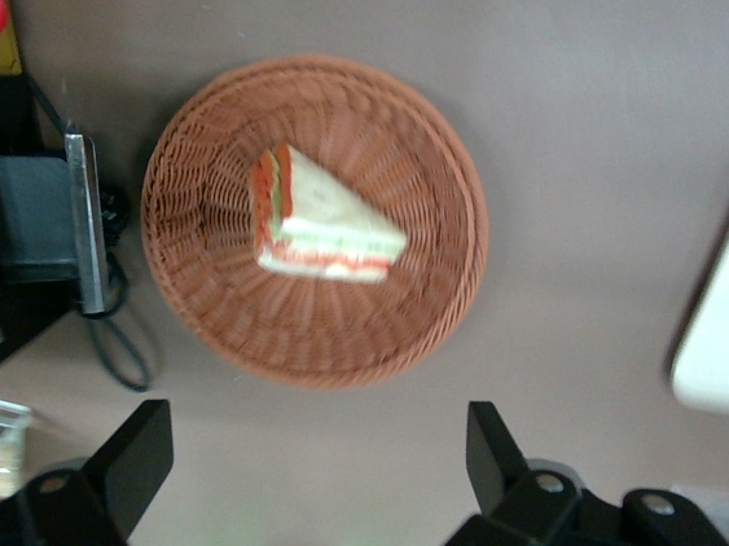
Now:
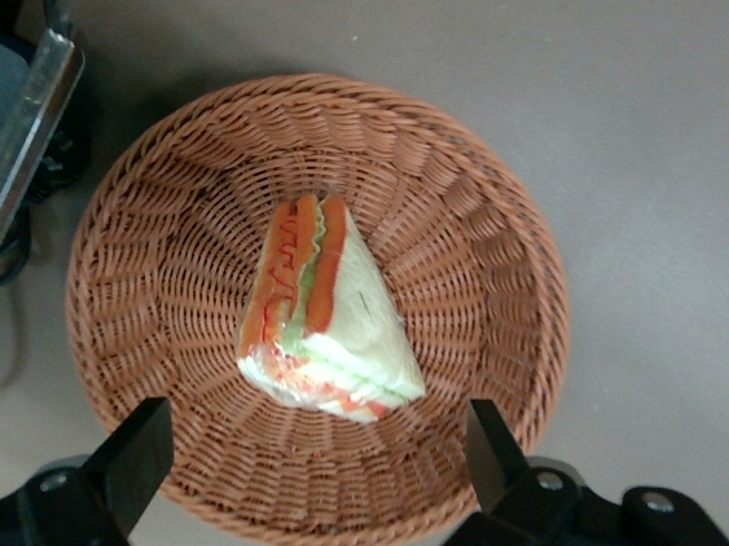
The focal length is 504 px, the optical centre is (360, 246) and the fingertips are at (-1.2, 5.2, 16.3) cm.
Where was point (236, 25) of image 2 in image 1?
[167, 69]
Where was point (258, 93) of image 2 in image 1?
[197, 105]
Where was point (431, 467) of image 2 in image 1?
[439, 288]
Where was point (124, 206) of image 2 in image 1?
[161, 216]
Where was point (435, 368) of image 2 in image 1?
[408, 221]
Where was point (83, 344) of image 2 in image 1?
[184, 312]
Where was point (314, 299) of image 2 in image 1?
[284, 205]
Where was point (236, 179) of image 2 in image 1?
[219, 165]
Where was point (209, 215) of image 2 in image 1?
[215, 197]
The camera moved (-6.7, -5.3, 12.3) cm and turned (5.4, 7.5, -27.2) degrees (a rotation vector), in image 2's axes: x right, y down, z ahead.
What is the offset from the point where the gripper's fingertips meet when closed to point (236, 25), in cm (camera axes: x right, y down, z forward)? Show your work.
In image 1: (167, 69)
Lens distortion: small
With the camera's turn undone = (167, 69) rotated by (-5.4, -7.5, 27.2) degrees = (193, 28)
Shift in x = 193 - 236 = -43 px
Pixels from centre = 193 - 360 = -167 px
Depth = (focal length * move right - pixels from centre * move ahead) / shift = (504 * (-6.7) - (-167) * 12.3) / (-43) = (-3376.8 - (-2054.1)) / (-43) = -1322.7 / (-43) = 30.8 cm
Right of the camera ~ -7.7 cm
Down from the camera ~ -13.7 cm
From the fingertips = (right, down, depth) - fingertips = (-7.7, -13.7, 30.8) - (-1.2, 5.2, 16.3) = (-6.5, -18.9, 14.5) cm
Would the fingertips close on that exact spot? no
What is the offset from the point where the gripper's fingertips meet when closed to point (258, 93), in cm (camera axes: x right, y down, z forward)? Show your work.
In image 1: (197, 105)
Lens distortion: small
With the camera's turn undone = (197, 105) rotated by (-5.4, -7.5, 27.2) degrees = (203, 74)
Shift in x = 203 - 258 = -55 px
Pixels from centre = 203 - 360 = -157 px
Depth = (focal length * move right - pixels from centre * move ahead) / shift = (504 * (-6.7) - (-157) * 12.3) / (-55) = (-3376.8 - (-1931.1)) / (-55) = -1445.7 / (-55) = 26.3 cm
Right of the camera = (x - centre x) * depth / focal length = (258 - 360) * 26.3 / 504 = -5.3 cm
Down from the camera = (y - centre y) * depth / focal length = (93 - 246) * 26.3 / 504 = -8.0 cm
From the fingertips = (right, down, depth) - fingertips = (-5.3, -8.0, 26.3) - (-1.2, 5.2, 16.3) = (-4.1, -13.2, 10.0) cm
Would the fingertips close on that exact spot? no
